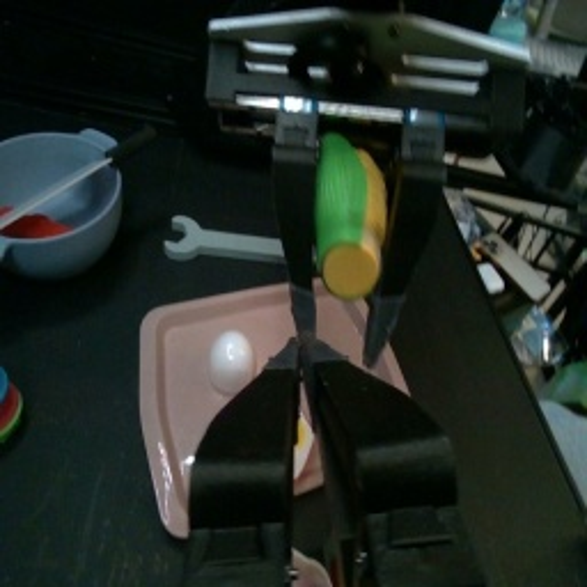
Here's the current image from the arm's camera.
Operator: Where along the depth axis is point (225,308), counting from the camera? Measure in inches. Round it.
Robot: 14 in
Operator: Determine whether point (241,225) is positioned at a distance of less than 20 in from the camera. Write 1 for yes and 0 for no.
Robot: 1
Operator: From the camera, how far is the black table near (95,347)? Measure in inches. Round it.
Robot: 12 in
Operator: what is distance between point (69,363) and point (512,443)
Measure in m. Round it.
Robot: 0.42 m
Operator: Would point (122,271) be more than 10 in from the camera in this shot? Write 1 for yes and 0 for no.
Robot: 1
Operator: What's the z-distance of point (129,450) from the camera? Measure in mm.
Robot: 268 mm
